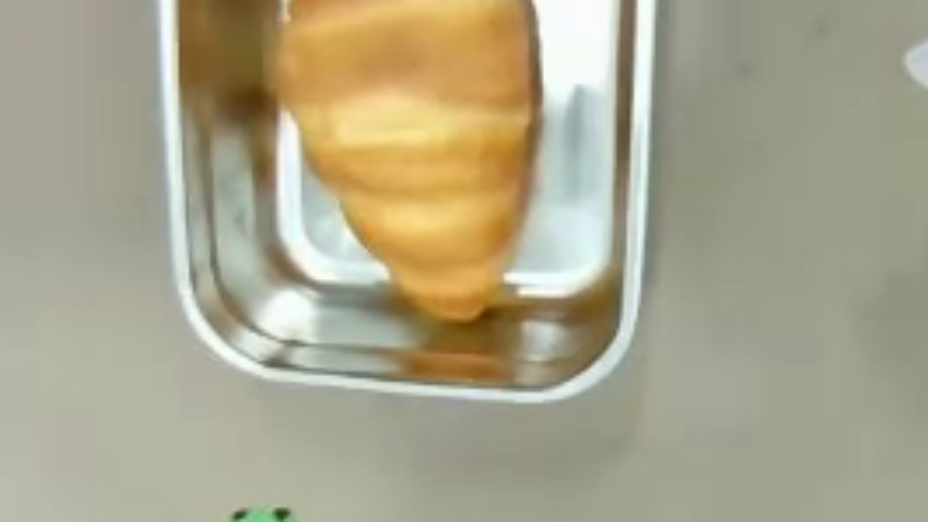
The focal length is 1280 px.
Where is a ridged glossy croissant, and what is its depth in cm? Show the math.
Location: (411, 36)
Edge pixels: (278, 52), (534, 52)
Apparent size = 534 - 278 = 256 px
True size ~ 6.8 cm
Depth = focal length * true size / apparent size = 1280 * 6.8 / 256 = 34.0 cm
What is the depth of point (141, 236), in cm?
39.0
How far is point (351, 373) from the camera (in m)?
0.34
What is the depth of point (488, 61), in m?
0.33
